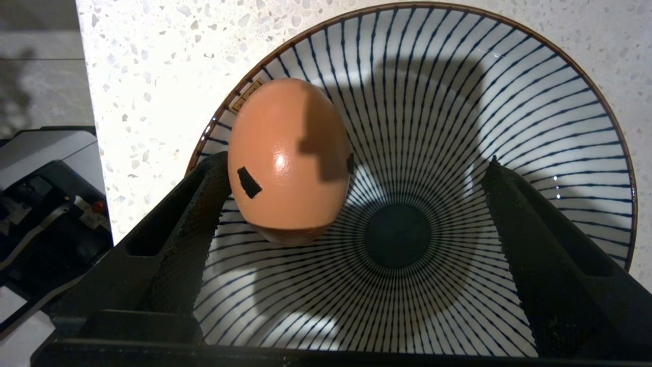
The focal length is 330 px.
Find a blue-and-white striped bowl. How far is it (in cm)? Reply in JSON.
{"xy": [451, 87], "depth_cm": 11.9}
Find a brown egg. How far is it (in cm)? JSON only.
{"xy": [291, 157], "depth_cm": 8.8}
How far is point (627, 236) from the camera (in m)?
0.12
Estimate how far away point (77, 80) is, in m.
0.90
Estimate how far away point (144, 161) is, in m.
0.13
